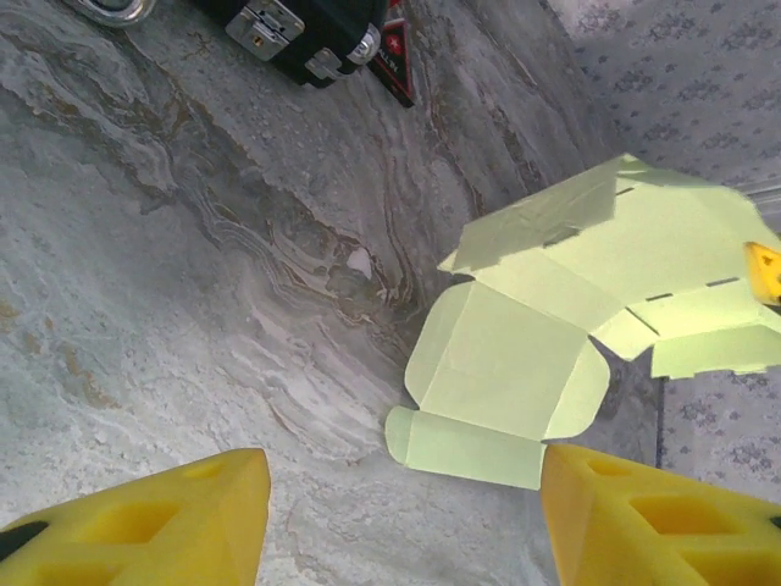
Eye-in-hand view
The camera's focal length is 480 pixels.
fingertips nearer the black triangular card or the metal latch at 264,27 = metal latch
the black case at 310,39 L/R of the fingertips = left
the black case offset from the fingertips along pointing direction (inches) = 8
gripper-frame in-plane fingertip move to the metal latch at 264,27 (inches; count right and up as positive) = [-3, 4]
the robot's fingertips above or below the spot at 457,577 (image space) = above
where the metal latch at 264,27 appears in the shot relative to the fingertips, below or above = above
